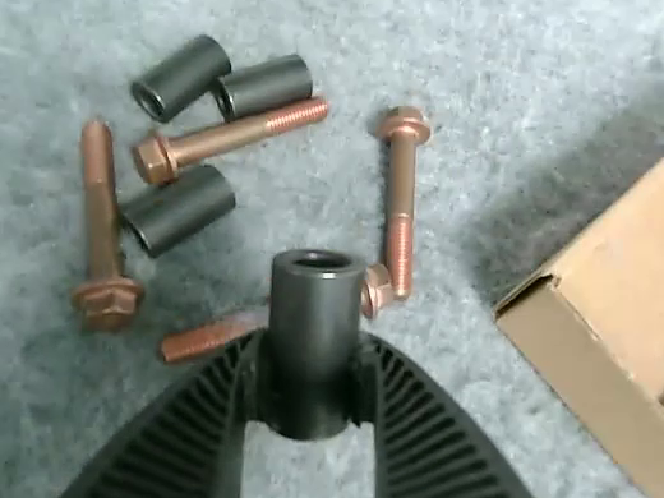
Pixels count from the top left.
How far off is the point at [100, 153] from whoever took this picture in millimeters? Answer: 190
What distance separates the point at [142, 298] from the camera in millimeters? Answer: 177
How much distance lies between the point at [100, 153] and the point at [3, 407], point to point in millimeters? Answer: 82
